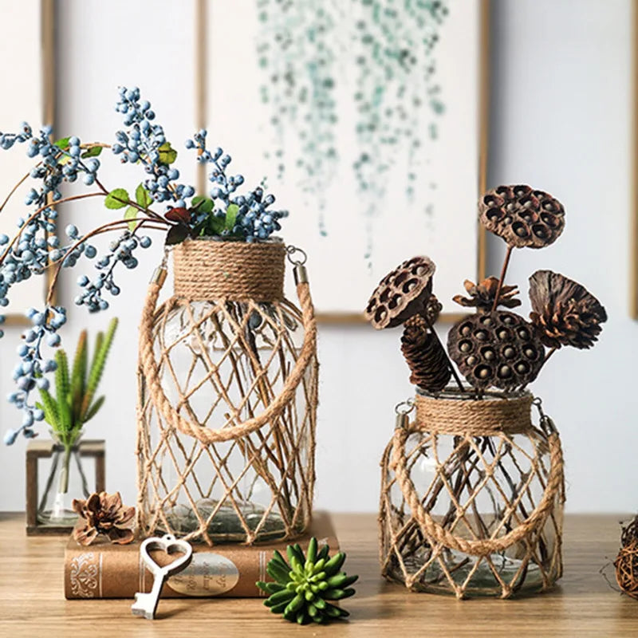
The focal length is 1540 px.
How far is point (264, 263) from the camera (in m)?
1.24
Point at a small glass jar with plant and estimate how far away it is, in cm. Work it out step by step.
Position in the image: (480, 421)
Endpoints: (458, 596), (509, 188)
Size in pixels = sqrt((509 - 458)^2 + (596 - 188)^2) = 411 px
Physical size ≈ 32.4 cm
Distance = focal length * physical size / size in pixels = 1540 * 32.4 / 411 = 121.4 cm
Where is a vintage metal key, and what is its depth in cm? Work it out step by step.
Position in the image: (159, 572)
Endpoints: (140, 615), (174, 537)
Size in pixels = sqrt((174 - 140)^2 + (615 - 537)^2) = 85 px
Physical size ≈ 6.5 cm
Distance = focal length * physical size / size in pixels = 1540 * 6.5 / 85 = 117.8 cm
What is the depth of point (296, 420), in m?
1.26
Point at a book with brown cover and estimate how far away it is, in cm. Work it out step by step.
Position in the image: (191, 581)
Endpoints: (64, 579), (337, 548)
Size in pixels = sqrt((337 - 64)^2 + (579 - 548)^2) = 275 px
Physical size ≈ 21.5 cm
Distance = focal length * physical size / size in pixels = 1540 * 21.5 / 275 = 120.4 cm
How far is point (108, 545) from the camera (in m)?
1.22
